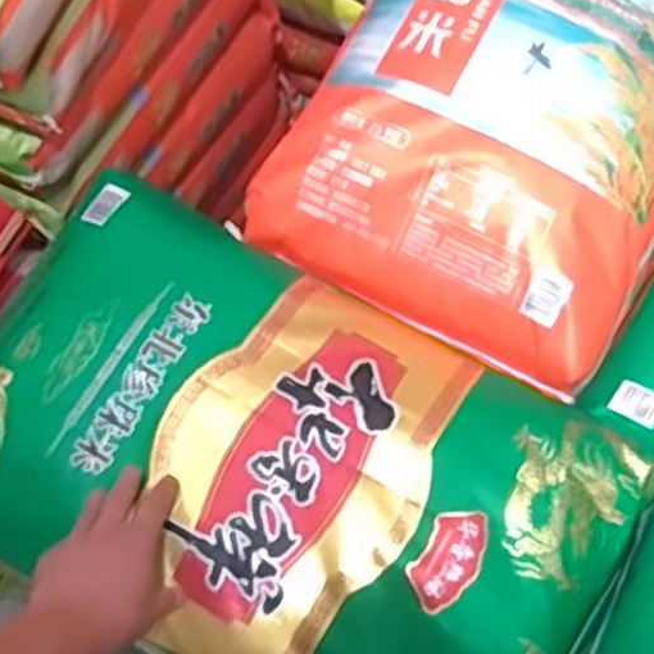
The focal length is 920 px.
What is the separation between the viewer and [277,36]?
1358mm

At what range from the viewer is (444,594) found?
2.427ft

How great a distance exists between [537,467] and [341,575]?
19.1cm

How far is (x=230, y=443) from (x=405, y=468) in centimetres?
15.3

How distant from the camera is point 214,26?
46.39 inches

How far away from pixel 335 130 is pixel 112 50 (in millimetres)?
285

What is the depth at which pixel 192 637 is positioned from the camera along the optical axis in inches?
30.11

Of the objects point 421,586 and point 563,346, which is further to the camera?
point 563,346

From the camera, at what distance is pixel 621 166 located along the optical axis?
83.3cm

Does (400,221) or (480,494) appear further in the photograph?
(400,221)

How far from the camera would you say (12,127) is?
1.006 m

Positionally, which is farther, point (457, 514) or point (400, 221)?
point (400, 221)

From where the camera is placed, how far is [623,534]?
77.7cm

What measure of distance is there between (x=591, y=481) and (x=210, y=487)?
0.327m

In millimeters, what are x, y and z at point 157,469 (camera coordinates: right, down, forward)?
(-142, 124, 802)

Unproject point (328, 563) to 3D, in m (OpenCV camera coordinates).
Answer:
(0.002, 0.198, 0.758)

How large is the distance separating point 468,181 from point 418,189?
0.153 feet

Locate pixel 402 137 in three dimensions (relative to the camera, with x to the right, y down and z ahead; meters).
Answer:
(0.071, -0.169, 0.860)

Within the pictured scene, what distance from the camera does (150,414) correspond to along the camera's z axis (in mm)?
826

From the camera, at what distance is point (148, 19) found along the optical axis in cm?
106.0

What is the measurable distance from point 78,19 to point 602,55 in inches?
19.39
